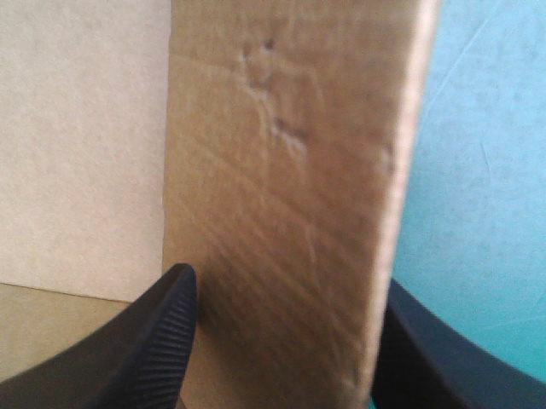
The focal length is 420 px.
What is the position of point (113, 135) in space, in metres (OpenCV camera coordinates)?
(-0.065, -0.020, 0.174)

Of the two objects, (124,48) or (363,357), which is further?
(124,48)

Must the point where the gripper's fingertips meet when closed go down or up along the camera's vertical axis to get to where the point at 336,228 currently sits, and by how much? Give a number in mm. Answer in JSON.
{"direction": "up", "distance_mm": 24}

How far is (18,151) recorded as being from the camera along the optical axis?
17.9 centimetres

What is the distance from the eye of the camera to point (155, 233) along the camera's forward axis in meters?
0.182

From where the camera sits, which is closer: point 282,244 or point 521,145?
point 282,244

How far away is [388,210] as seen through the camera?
0.237ft

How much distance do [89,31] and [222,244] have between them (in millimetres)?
104

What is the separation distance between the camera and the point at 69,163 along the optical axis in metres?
0.179

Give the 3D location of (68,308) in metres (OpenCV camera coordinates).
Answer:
(-0.092, 0.056, 0.192)

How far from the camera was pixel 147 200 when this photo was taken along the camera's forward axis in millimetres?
180

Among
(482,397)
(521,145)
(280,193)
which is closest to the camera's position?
(482,397)

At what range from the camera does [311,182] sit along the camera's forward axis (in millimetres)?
86

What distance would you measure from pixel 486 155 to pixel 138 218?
0.467ft

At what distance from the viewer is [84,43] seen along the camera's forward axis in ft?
0.544

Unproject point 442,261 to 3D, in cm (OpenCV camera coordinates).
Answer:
(6.9, 3.1, 17.2)

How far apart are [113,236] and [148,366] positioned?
0.376 feet

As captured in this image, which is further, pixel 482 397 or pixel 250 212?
pixel 250 212

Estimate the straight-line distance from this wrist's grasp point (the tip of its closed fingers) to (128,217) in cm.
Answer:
9.0

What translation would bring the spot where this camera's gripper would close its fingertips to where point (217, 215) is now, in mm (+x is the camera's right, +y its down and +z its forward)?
(-17, -23, 1)

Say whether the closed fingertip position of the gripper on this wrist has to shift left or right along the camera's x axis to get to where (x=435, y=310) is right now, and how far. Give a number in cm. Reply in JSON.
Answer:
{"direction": "right", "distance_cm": 6.7}

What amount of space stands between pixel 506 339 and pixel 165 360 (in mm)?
148

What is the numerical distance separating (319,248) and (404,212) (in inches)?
3.67

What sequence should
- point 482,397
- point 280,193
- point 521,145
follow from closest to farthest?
point 482,397, point 280,193, point 521,145

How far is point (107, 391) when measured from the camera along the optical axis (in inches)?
2.45

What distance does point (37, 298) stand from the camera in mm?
194

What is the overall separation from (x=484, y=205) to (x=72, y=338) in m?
0.177
